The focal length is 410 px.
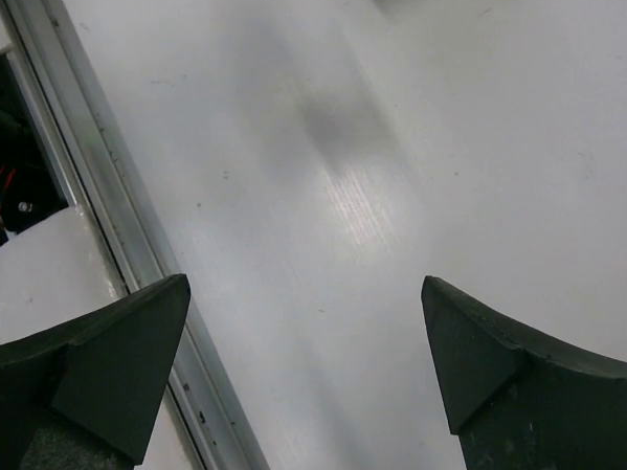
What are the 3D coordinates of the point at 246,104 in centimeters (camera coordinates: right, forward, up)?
(-6.8, 41.8, 13.3)

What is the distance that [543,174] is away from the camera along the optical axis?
367 millimetres

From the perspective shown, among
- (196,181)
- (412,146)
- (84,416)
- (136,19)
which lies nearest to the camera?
(84,416)

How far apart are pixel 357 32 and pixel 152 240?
295mm

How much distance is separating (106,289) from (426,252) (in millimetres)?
317

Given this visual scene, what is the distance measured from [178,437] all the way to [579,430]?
40.3 cm

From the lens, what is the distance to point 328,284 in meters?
0.39

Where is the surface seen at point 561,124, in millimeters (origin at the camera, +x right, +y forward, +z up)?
(227, 369, 102)

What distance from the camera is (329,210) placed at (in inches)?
15.52

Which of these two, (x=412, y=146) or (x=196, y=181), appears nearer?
(x=412, y=146)

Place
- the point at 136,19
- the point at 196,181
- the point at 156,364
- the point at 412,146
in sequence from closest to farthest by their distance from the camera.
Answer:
the point at 156,364 < the point at 412,146 < the point at 196,181 < the point at 136,19

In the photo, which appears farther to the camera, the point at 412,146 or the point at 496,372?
the point at 412,146

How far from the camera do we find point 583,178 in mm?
362

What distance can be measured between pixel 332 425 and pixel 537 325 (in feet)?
0.67

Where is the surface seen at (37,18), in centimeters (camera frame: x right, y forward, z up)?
(-32.2, 47.6, 25.2)

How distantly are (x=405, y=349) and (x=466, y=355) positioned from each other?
280mm

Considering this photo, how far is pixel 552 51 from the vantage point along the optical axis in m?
0.38

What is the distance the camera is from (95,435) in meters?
0.09

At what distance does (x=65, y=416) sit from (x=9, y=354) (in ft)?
0.05

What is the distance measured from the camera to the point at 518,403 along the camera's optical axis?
0.08 m

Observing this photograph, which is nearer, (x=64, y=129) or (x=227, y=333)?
(x=227, y=333)

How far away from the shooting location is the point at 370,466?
0.37 meters

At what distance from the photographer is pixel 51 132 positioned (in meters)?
0.45
